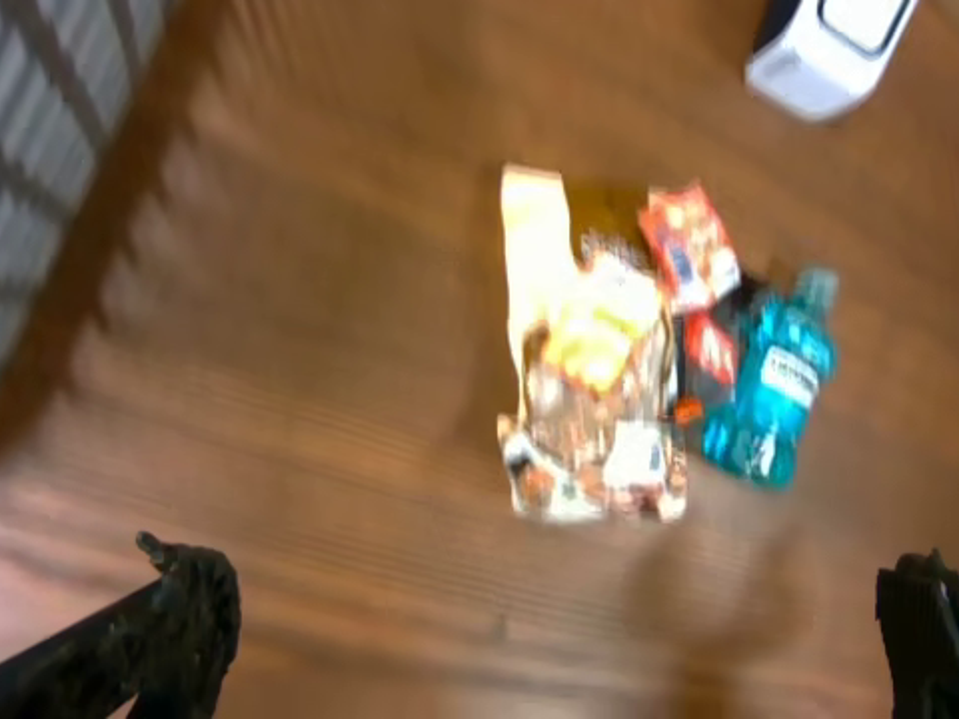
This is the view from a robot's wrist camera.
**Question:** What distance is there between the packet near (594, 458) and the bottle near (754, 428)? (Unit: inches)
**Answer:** 5.2in

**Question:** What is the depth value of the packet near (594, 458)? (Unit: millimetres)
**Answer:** 425mm

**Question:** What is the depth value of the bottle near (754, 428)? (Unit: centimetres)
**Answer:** 47.6cm

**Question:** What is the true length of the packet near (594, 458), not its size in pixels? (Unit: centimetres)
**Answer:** 22.3cm

